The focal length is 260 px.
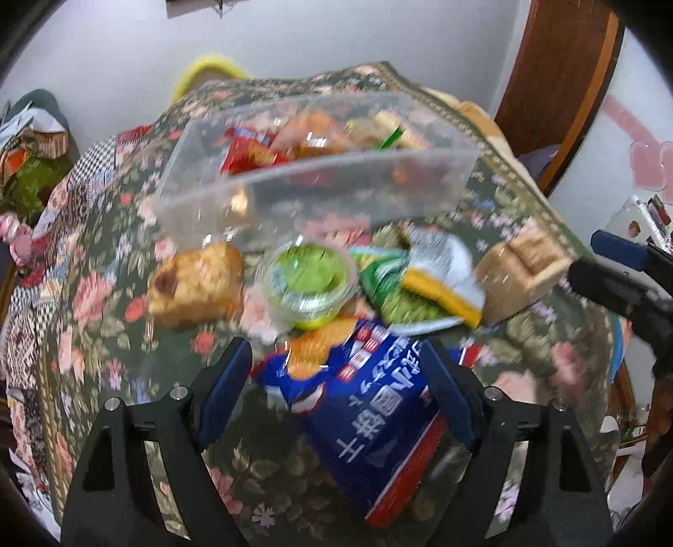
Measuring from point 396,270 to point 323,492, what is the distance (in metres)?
0.14

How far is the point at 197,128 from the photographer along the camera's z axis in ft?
0.71

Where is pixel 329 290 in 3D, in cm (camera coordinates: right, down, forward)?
(-0.4, 1.0, 13.6)

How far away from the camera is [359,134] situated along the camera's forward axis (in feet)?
0.71

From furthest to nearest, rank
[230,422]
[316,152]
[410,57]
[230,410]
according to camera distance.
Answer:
[410,57] > [316,152] > [230,422] > [230,410]

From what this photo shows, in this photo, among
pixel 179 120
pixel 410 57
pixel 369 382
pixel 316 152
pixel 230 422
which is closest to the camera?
pixel 369 382

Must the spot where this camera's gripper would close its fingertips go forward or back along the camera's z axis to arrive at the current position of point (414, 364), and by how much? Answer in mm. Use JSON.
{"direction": "back", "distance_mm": 24}

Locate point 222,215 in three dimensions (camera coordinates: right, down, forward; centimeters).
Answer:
(-7.6, -3.7, 15.6)

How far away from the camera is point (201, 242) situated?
0.17 m

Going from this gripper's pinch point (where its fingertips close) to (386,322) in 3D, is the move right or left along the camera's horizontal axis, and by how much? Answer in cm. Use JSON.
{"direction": "right", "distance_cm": 2.6}

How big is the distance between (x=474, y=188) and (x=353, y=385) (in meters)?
0.26

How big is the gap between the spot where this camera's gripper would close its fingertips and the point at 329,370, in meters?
0.02

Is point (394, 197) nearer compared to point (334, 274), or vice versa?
point (334, 274)

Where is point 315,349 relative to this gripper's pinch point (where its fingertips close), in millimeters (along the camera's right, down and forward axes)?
(-11, 3, -10)

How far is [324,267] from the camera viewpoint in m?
0.14

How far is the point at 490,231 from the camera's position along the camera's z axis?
212 millimetres

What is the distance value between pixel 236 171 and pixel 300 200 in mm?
66

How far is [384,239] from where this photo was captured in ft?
0.66

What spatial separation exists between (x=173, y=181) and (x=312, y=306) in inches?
5.60

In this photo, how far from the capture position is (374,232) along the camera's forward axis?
208 mm

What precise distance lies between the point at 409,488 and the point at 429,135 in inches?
11.34

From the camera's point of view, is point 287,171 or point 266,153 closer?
point 287,171

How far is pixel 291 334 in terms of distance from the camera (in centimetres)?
15.8

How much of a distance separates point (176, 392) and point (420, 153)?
192 mm

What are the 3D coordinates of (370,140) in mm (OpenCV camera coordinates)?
(30, -120, 214)

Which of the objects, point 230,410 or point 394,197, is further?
point 394,197

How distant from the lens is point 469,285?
138 mm
